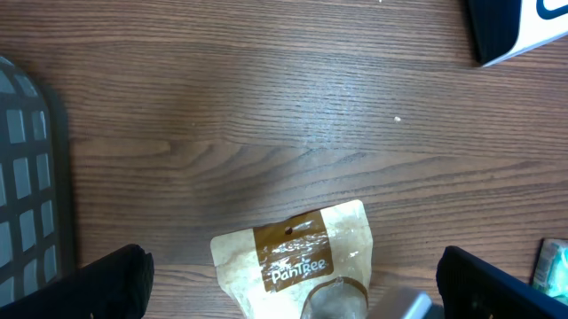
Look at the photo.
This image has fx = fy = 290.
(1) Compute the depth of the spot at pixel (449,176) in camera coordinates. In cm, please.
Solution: 29.5 cm.
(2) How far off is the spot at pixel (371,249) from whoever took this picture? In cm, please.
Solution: 29.3 cm.
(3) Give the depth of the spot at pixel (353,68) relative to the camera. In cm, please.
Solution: 27.1 cm.
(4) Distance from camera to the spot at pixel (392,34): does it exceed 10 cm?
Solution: Yes.
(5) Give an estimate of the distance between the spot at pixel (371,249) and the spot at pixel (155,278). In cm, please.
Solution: 21.8 cm.
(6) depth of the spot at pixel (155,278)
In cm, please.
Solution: 28.4 cm.
